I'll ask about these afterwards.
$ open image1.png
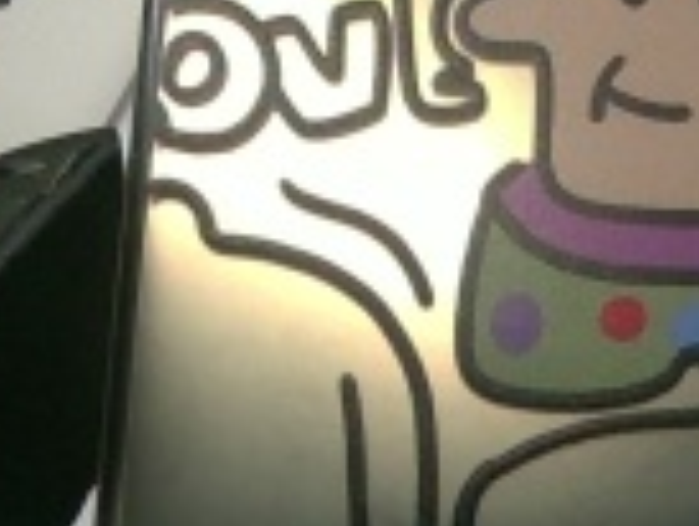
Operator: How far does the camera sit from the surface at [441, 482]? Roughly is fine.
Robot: 84 mm
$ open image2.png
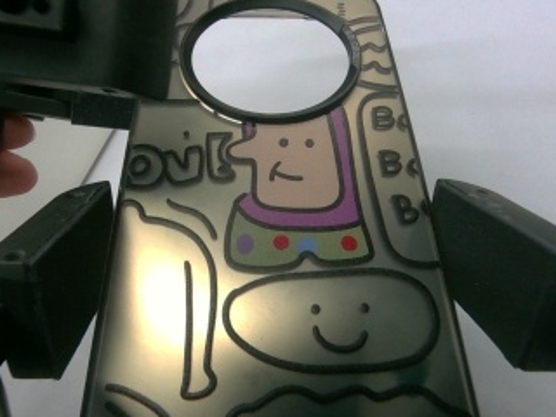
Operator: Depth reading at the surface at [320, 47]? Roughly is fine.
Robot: 255 mm
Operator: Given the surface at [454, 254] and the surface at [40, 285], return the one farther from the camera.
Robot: the surface at [454, 254]
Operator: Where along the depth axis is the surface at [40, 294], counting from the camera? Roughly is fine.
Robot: 61 mm
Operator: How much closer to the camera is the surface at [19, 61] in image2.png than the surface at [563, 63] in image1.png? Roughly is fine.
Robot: 22 mm
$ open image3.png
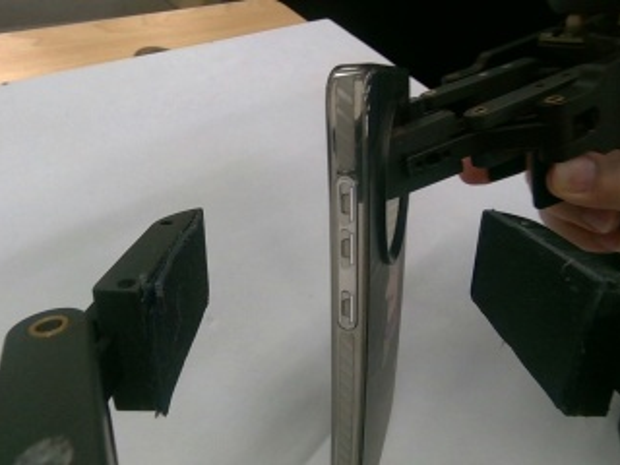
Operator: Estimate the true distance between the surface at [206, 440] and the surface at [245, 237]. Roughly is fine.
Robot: 131 mm
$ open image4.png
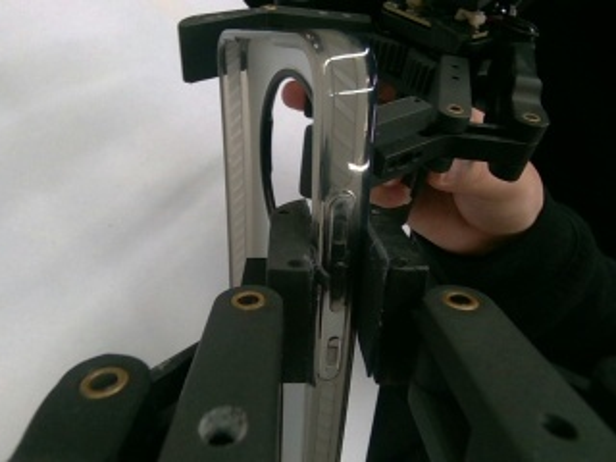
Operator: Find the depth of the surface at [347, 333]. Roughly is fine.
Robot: 93 mm
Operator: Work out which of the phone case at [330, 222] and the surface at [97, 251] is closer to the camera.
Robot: the phone case at [330, 222]
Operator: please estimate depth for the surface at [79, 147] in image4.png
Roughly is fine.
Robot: 229 mm
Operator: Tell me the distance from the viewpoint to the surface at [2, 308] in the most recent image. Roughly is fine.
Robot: 168 mm
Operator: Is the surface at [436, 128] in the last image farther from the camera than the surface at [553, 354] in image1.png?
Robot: yes
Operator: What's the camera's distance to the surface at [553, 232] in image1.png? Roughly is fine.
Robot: 85 mm
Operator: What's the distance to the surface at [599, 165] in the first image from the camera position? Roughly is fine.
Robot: 85 mm
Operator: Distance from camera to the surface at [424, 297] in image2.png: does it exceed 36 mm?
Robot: yes
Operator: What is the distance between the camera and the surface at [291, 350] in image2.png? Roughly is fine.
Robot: 73 mm
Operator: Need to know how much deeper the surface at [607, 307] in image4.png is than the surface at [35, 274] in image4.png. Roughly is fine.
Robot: 130 mm
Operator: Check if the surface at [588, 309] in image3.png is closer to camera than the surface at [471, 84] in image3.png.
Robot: yes
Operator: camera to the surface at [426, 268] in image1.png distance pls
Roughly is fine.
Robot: 87 mm
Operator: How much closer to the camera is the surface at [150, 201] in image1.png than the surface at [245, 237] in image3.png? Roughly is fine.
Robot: 197 mm
